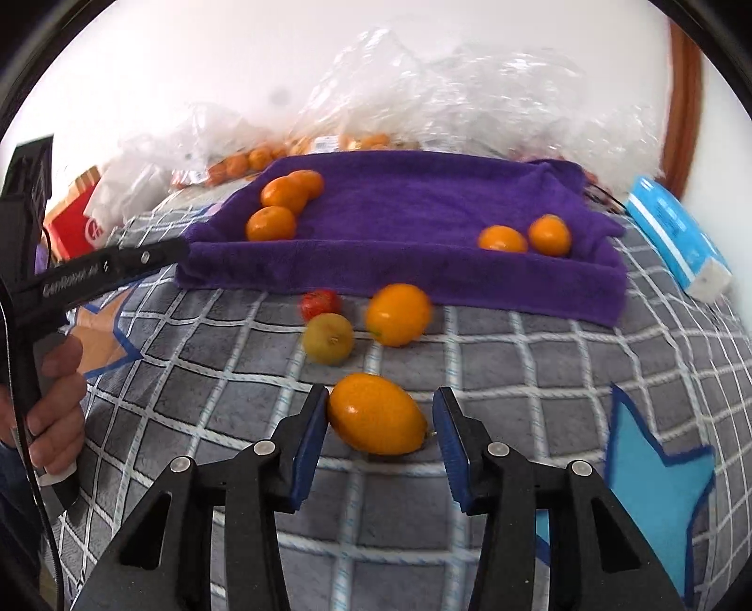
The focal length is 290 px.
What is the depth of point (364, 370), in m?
0.150
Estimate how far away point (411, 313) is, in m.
0.148
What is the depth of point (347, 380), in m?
0.112
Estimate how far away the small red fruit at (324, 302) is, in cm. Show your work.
True size ≈ 2.4 cm
Endpoints: (300, 310), (339, 298)
Size in pixels = sqrt((339 - 300)^2 + (310 - 298)^2) = 41 px
Depth = focal length * true size / size in pixels = 290 * 2.4 / 41 = 17.0 cm
